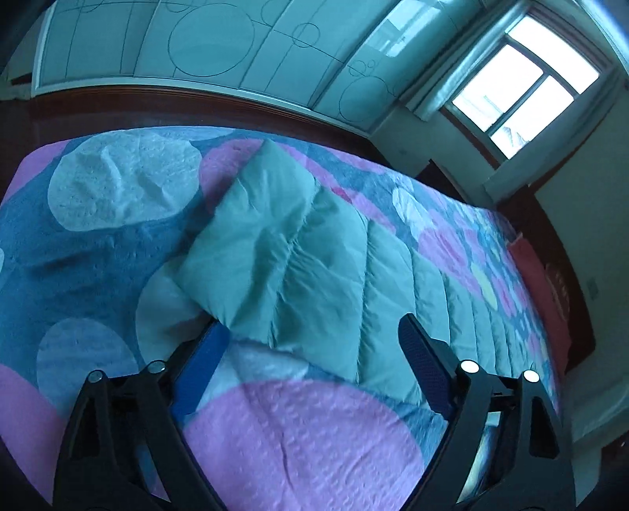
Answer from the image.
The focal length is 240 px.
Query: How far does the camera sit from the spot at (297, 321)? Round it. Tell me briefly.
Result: Close to 11 cm.
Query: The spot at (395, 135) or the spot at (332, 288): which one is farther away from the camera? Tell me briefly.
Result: That's the spot at (395, 135).
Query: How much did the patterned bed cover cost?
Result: The photo doesn't show its price, so I can't tell.
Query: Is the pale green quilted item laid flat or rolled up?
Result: It is laid out flat on the bed.
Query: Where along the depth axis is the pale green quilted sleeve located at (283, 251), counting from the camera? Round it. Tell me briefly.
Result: It's 13 cm away.
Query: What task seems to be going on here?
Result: Probably folding or arranging a quilted item
